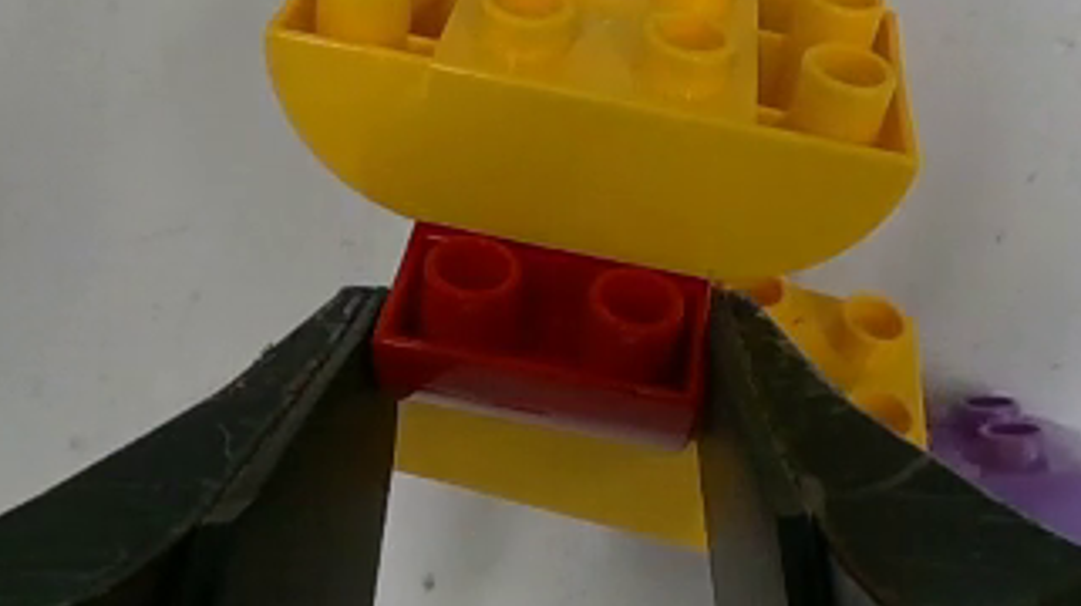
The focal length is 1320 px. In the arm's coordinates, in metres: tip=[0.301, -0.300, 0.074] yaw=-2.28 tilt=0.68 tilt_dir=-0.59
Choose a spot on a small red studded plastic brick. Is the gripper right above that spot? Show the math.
Small red studded plastic brick: at (537, 328)
Going straight down, the gripper lands at: (540, 316)
Error right in the image ≈ 0.003 m
Error up in the image ≈ 0.006 m
Image right, in the arm's axes = (cos(yaw), sin(yaw)) = (cos(-2.28), sin(-2.28)) = (-0.651, -0.759)
Image up, in the arm's axes = (-sin(yaw), cos(yaw)) = (0.759, -0.651)
Move = error right · image right + error up · image up = 0.003 · (-0.651, -0.759) + 0.006 · (0.759, -0.651) = (0.003, -0.006) m
New position = tip + move = (0.301, -0.300) + (0.003, -0.006) = (0.304, -0.306) m
Distance to move = √(0.003² + (-0.006)²) = 0.007 m
Lined up (within 0.02 m)? 0.007 < 0.02, so yes
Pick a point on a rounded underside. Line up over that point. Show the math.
Rounded underside: at (587, 69)
Going straight down, the gripper lands at: (540, 316)
Error right in the image ≈ 0.007 m
Error up in the image ≈ 0.031 m
Image right, in the arm's axes = (cos(yaw), sin(yaw)) = (cos(-2.28), sin(-2.28)) = (-0.651, -0.759)
Image up, in the arm's axes = (-sin(yaw), cos(yaw)) = (0.759, -0.651)
Move = error right · image right + error up · image up = 0.007 · (-0.651, -0.759) + 0.031 · (0.759, -0.651) = (0.019, -0.025) m
New position = tip + move = (0.301, -0.300) + (0.019, -0.025) = (0.320, -0.325) m
Distance to move = √(0.019² + (-0.025)²) = 0.031 m
Already lined up (within 0.02 m)? 0.031 ≥ 0.02, so no
